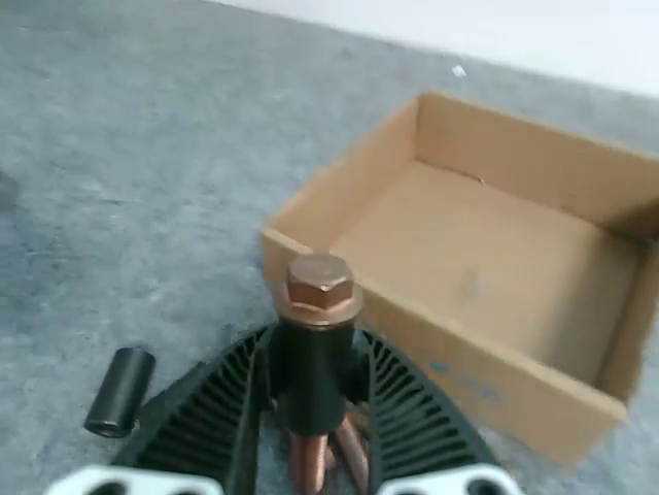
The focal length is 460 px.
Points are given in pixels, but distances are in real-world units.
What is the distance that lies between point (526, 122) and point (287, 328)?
0.687 ft

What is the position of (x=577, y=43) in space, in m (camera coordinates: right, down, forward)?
(0.190, -0.165, 0.377)

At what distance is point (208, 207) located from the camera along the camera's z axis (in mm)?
290

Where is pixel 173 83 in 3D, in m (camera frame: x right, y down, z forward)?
(-0.146, -0.143, 0.405)

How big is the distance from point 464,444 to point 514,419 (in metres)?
0.108

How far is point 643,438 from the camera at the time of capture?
0.615 ft

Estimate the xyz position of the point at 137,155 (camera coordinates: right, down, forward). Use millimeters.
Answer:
(-145, -66, 331)

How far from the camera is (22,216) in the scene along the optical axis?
0.289 metres

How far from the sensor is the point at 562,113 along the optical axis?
0.357m

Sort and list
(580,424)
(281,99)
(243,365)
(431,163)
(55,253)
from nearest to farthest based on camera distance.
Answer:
(243,365), (580,424), (55,253), (431,163), (281,99)

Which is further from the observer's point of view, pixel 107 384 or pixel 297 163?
pixel 297 163

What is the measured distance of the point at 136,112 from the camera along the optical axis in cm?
37.2

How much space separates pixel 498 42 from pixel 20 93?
41.7 cm

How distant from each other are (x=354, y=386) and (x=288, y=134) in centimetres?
26.2

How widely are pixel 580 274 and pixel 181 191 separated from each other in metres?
0.242

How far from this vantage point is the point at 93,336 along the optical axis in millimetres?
227

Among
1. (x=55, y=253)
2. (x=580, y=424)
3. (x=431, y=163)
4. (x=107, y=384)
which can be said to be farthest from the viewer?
(x=431, y=163)

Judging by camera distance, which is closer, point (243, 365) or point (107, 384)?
point (243, 365)

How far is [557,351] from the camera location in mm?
215

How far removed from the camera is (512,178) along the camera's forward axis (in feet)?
0.934

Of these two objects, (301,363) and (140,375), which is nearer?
(301,363)

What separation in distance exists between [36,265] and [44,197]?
63 millimetres

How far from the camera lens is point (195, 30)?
1.582 feet
